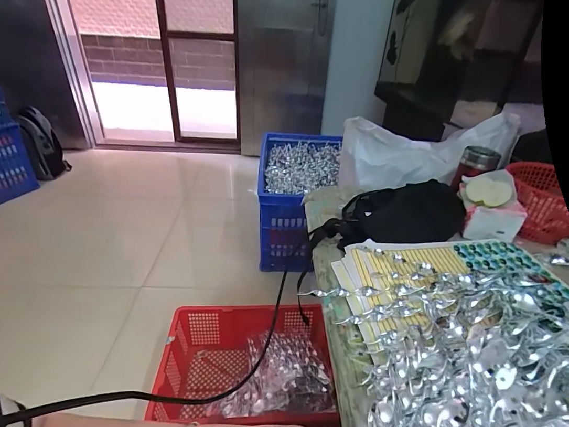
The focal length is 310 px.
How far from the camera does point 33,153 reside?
193.5cm

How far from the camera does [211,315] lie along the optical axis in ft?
3.50

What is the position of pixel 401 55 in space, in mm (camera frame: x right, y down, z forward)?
(735, -989, 1932)

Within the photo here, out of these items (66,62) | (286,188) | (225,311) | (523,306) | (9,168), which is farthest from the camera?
(66,62)

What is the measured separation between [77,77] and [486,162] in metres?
2.68

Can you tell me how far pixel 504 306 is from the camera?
43.6 centimetres

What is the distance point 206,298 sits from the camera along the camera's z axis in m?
1.45

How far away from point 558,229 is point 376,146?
1.439 feet

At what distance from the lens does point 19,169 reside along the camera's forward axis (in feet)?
6.22

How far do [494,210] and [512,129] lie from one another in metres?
0.34

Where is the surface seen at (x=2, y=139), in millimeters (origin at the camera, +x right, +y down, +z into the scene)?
(-1600, -417, 1749)

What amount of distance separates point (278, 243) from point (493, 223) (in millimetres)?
904

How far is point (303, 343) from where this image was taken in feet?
3.31

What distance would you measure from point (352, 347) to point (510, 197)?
455 millimetres

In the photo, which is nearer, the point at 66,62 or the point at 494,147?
the point at 494,147

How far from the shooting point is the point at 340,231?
1.961ft

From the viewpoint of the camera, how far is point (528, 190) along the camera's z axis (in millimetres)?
719

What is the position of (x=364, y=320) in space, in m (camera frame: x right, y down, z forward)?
(0.114, 0.151, 0.438)

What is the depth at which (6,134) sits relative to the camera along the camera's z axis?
176.1 centimetres

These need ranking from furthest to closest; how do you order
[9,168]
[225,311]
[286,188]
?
1. [9,168]
2. [286,188]
3. [225,311]

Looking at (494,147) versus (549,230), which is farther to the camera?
(494,147)

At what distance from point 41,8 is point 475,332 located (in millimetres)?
2761

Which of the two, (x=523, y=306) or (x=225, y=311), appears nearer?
(x=523, y=306)
